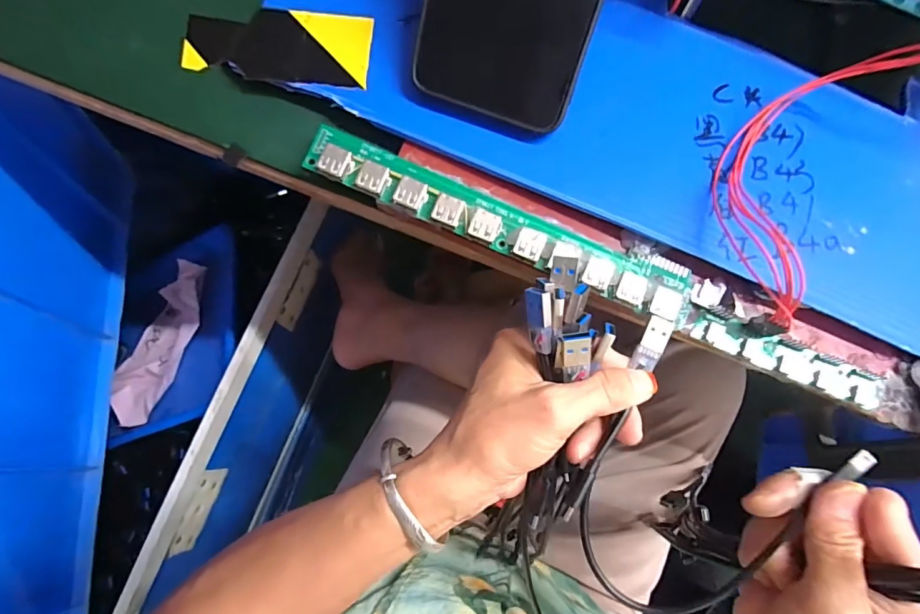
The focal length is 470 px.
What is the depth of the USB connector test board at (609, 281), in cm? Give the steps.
Edges: (313, 139), (909, 401)
Actual size ≈ 32.7 cm
Size in pixels = √((909 − 313)² + (401 − 139)²) = 651 px
Depth = focal length × actual size / size in pixels = 470 × 32.7 / 651 = 23.6 cm
